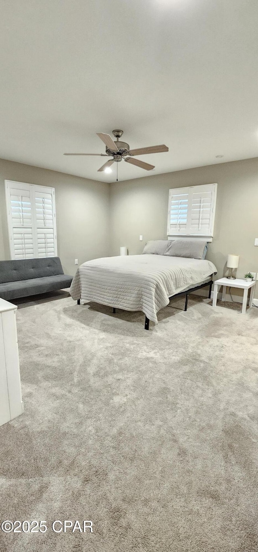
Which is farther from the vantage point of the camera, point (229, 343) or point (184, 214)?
point (184, 214)

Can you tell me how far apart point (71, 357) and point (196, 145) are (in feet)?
10.9

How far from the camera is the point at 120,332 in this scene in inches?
120

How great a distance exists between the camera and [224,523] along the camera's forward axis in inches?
42.1

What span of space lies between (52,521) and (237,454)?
1.04 m

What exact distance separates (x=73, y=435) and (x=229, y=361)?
1666mm

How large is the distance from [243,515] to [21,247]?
15.4 feet

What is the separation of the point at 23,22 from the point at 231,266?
393cm

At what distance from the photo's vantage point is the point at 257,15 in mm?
1395

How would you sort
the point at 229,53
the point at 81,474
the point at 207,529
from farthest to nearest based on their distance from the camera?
the point at 229,53 → the point at 81,474 → the point at 207,529

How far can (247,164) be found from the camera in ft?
13.4

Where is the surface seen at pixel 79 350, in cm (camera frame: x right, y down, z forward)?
(-53, 80, 256)

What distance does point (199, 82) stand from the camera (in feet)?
6.66

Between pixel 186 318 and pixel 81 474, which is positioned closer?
pixel 81 474

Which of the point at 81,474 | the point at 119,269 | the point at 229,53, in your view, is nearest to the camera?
the point at 81,474

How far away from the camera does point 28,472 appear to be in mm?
1276

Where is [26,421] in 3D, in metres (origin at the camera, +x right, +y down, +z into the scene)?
(-0.70, 0.99, 1.62)

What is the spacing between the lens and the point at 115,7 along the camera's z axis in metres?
1.36

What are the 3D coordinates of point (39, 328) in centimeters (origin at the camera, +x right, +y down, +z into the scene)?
(-117, 69, 312)

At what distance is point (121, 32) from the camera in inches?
60.2

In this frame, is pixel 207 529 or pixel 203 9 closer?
pixel 207 529

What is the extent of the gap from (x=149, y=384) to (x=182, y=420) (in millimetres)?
427

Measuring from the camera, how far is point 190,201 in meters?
4.79
